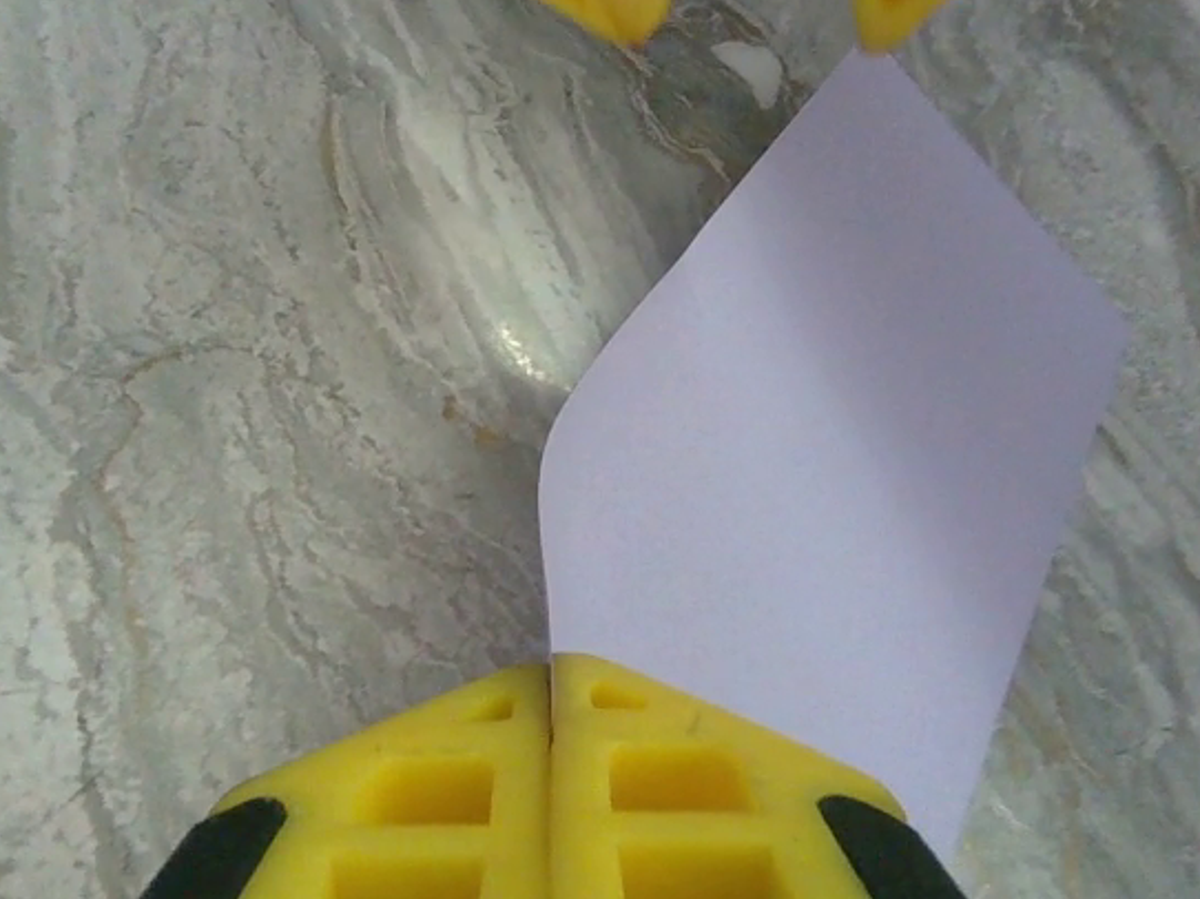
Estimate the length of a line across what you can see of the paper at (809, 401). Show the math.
True size ≈ 10.2 cm
Endpoints: (638, 310), (1058, 533)
Size in the image = sqrt((1058 - 638)^2 + (533 - 310)^2) = 476 px
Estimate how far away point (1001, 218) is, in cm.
21.1
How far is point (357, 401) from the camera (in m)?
0.147
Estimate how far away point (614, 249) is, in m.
0.179
